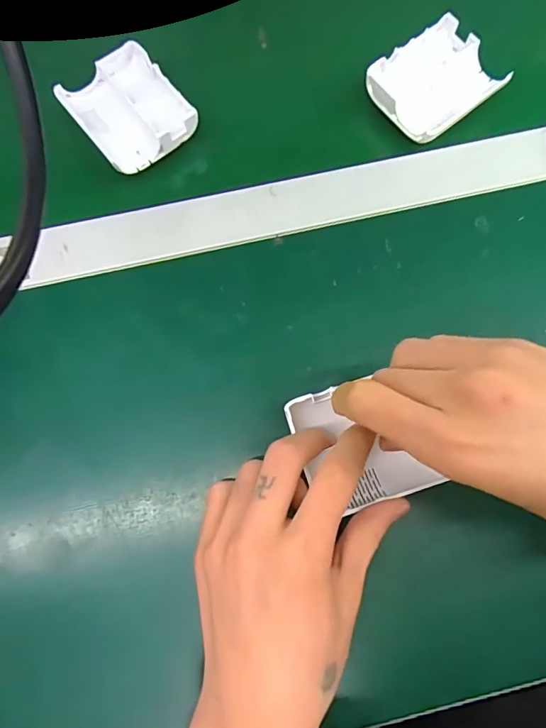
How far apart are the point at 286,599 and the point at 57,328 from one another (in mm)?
215

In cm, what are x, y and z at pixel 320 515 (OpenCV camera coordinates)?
(2.1, 6.9, 20.4)

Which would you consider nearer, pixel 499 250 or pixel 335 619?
pixel 335 619

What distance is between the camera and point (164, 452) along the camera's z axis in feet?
0.921

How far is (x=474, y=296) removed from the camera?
0.302 metres

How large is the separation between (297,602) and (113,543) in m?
0.131

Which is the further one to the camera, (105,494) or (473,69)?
(473,69)

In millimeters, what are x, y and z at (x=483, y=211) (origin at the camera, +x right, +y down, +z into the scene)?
(148, -107, 315)

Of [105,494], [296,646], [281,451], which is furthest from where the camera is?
[105,494]

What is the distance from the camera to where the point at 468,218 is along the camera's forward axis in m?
0.314

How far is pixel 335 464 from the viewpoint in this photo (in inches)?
8.46

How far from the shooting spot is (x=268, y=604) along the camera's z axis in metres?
0.195

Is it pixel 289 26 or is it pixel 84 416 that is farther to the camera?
pixel 289 26

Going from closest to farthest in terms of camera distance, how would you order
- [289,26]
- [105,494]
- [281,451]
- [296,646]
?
1. [296,646]
2. [281,451]
3. [105,494]
4. [289,26]

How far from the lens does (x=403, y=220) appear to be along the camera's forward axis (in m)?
0.314

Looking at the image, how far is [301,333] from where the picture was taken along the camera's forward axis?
0.982ft

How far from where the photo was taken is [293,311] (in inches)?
11.88

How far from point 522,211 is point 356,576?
0.876ft

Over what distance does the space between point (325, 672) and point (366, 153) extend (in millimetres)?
352

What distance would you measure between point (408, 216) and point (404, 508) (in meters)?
0.196

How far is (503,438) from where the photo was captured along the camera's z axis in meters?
0.170

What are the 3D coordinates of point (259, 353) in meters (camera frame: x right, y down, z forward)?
(-0.009, -0.007, 0.298)

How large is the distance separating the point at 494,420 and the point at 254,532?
4.47 inches
